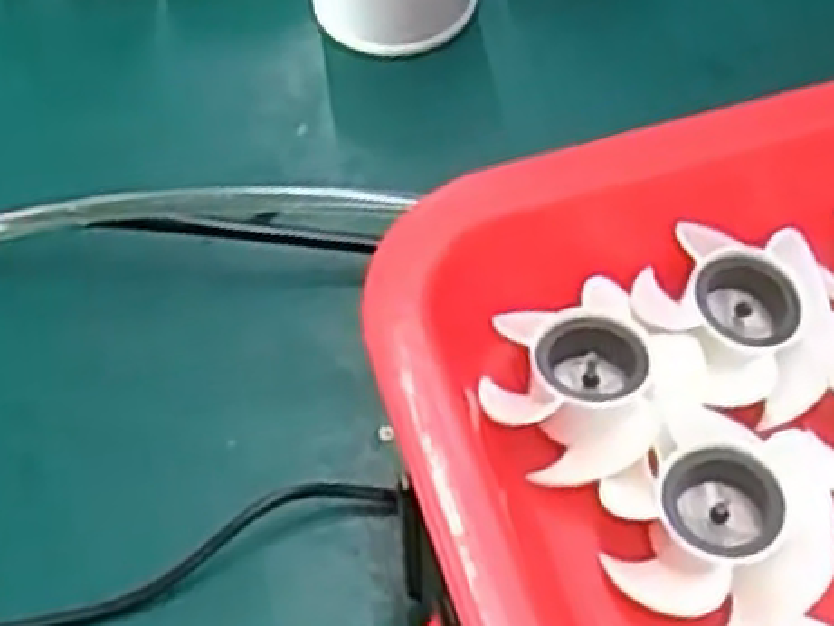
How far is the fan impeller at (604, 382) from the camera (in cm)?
27.4
